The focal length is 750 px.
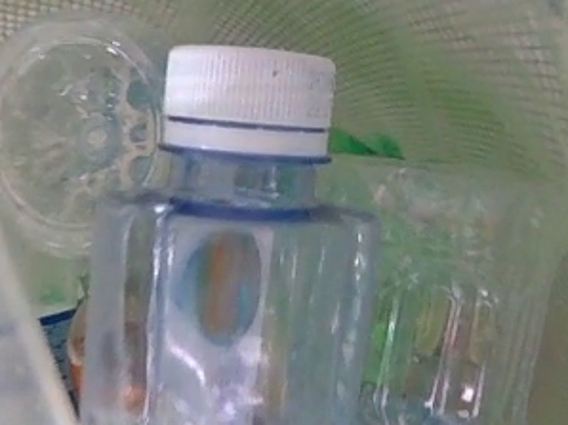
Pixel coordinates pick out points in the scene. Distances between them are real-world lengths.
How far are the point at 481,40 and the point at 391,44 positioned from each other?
0.03 m

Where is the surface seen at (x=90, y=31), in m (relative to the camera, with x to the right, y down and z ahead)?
(-0.051, -0.047, 0.196)

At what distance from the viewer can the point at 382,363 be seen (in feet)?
0.56

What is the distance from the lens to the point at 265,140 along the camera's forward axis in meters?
0.13

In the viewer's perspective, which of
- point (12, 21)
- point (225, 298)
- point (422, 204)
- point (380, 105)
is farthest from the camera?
point (380, 105)

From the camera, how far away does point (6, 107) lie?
7.77 inches

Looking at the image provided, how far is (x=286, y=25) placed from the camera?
0.20 metres

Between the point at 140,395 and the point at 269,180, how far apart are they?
4.6 centimetres

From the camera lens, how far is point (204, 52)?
13.4 centimetres

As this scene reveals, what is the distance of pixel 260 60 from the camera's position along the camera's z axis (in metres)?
0.13

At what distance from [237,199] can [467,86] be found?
0.08 metres

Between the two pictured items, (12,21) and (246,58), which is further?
(12,21)

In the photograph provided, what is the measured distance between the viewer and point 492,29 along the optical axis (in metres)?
0.16

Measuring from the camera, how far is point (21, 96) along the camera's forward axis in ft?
0.64

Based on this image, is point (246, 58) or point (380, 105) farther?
point (380, 105)

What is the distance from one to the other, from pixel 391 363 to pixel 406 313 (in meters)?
0.01

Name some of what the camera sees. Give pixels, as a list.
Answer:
- clear white-capped bottle [223,387]

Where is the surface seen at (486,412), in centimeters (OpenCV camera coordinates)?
(4.7, 4.6, 17.4)
